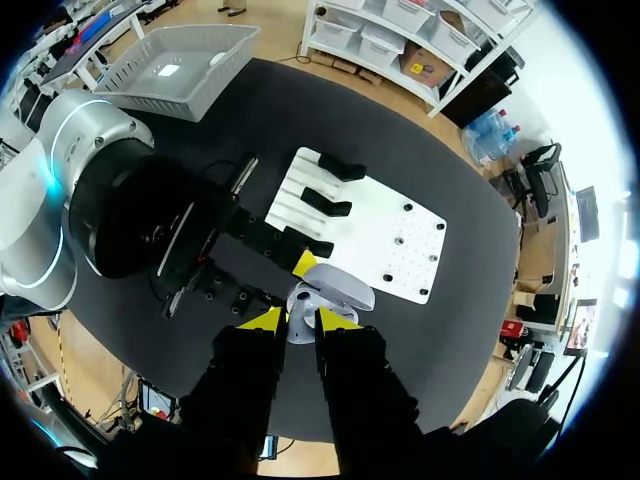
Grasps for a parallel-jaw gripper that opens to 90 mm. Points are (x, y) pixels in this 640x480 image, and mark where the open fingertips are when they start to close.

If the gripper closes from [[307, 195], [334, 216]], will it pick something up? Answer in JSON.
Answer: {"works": false, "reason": "too_narrow"}

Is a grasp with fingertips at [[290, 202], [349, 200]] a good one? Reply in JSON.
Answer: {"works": true}

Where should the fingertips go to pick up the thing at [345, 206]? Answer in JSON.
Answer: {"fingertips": [[317, 219], [327, 193]]}

